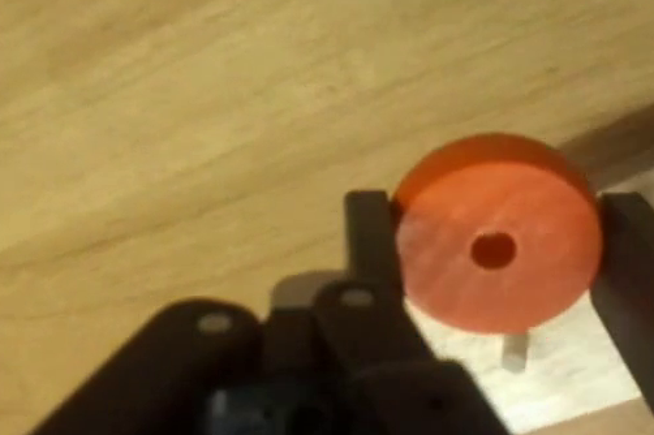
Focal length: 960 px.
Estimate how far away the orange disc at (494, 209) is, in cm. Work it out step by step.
Real span ≈ 3.6 cm
Endpoints: (482, 134), (514, 331)
Span in the image = √((514 − 482)² + (331 − 134)²) = 200 px
Distance = focal length × real span ÷ span in the image = 960 × 3.6 ÷ 200 = 17.3 cm
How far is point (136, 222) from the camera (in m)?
0.264
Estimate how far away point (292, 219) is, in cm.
25.0
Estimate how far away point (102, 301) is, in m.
0.280
